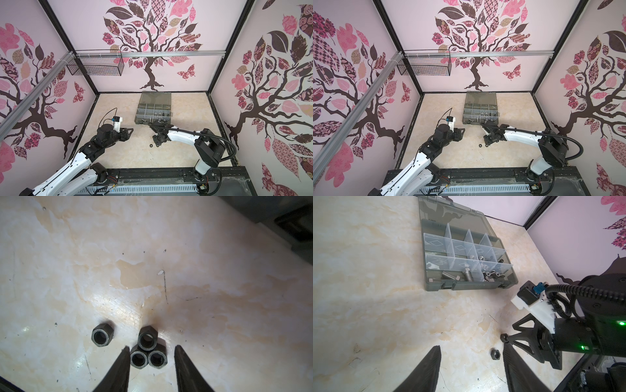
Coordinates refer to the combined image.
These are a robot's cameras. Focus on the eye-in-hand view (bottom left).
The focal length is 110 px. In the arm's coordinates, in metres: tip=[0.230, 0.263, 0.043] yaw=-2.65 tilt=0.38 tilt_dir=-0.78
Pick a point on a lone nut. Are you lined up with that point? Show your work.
Lone nut: pixel (102, 336)
Going straight down, the gripper lands at: (153, 338)
Gap right in the image ≈ -0.060 m
Gap up in the image ≈ -0.003 m
Image right, in the arm's axes = (cos(yaw), sin(yaw)) = (cos(-2.65), sin(-2.65)) = (-0.882, -0.472)
Image up, in the arm's axes = (-sin(yaw), cos(yaw)) = (0.472, -0.882)
Move = gap right × image right + gap up × image up = -0.060 × (-0.882, -0.472) + (-0.003) × (0.472, -0.882) = (0.052, 0.031) m
New position = tip + move = (0.230, 0.263) + (0.052, 0.031) = (0.282, 0.294) m
Distance to move = √(0.052² + 0.031²) = 0.061 m
Lined up (within 0.02 m)? 0.061 ≥ 0.02, so no
